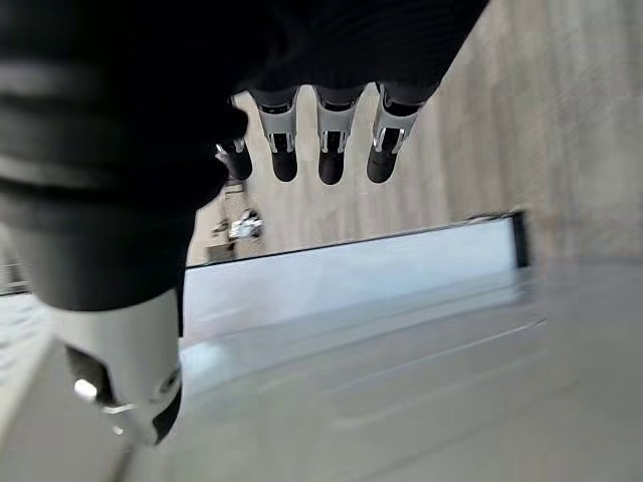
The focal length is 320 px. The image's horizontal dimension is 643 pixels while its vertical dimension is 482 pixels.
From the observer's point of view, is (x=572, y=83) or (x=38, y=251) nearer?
(x=38, y=251)

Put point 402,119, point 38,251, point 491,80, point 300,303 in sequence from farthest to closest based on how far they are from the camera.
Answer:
1. point 491,80
2. point 300,303
3. point 402,119
4. point 38,251

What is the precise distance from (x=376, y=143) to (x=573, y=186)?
2.268ft

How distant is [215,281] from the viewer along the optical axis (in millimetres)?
504

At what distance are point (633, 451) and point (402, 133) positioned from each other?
0.209 metres

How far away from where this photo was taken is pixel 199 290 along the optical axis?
495mm

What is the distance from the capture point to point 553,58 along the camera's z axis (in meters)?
0.628

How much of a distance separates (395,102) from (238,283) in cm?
43.8

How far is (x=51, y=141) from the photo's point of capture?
0.171ft

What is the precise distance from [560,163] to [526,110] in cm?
13.9

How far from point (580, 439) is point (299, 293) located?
0.407 metres

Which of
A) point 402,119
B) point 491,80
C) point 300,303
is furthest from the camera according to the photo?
point 491,80

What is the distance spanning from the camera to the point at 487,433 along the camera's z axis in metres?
0.200

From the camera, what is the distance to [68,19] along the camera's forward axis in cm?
4.2

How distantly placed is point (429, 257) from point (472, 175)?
1.118 feet

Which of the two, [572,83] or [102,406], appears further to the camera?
[572,83]

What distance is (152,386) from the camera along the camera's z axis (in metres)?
0.084

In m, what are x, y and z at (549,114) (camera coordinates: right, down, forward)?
(0.499, -0.292, 0.651)

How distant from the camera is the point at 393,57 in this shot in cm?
8.0

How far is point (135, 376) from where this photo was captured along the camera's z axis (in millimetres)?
80

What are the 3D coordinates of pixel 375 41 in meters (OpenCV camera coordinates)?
(0.016, -0.049, 0.073)

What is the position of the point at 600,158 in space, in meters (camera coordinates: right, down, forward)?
(0.544, -0.183, 0.583)

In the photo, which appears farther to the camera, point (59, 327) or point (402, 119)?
point (402, 119)
